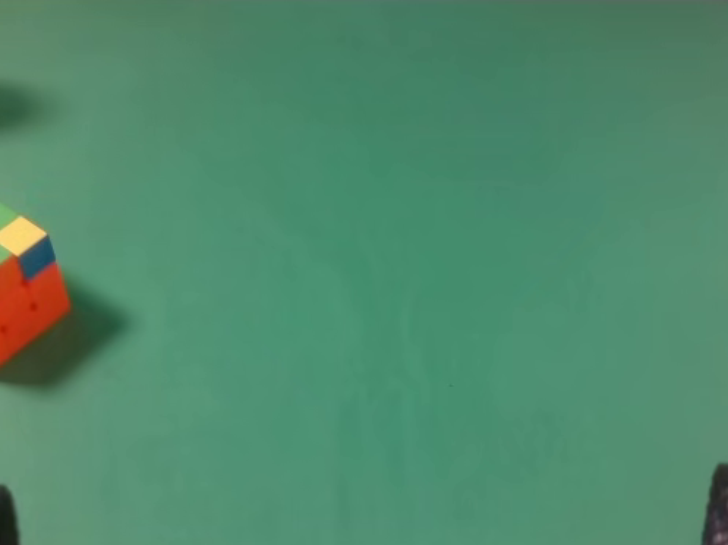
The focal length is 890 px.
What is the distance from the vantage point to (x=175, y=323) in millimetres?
448

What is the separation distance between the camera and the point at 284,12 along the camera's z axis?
2.099ft

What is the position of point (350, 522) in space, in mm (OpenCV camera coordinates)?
(-6, 107, 381)

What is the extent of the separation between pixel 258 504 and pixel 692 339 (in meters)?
0.234

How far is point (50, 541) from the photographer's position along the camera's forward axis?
0.368 meters

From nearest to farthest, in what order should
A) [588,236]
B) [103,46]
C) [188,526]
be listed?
[188,526] → [588,236] → [103,46]

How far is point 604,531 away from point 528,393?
0.240ft

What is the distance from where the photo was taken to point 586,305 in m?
0.471

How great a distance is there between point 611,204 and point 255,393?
24.0 centimetres

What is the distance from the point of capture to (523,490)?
39.7 cm

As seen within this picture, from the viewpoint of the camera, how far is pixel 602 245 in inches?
19.74

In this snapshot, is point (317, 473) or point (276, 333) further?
point (276, 333)

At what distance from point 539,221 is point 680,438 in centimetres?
14.7

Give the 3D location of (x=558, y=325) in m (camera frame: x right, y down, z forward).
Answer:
(0.099, 0.027, 0.461)

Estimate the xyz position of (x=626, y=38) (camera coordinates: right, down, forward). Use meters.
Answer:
(0.183, -0.163, 0.640)

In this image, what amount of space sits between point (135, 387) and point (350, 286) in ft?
0.404

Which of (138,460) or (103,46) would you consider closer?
(138,460)

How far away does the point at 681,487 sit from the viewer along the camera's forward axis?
0.403 metres

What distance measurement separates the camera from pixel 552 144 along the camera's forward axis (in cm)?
55.8

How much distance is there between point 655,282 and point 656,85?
0.179 m

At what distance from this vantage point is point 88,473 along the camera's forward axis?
390mm

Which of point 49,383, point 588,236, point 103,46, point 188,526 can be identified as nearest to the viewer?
point 188,526

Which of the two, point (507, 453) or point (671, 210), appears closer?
point (507, 453)
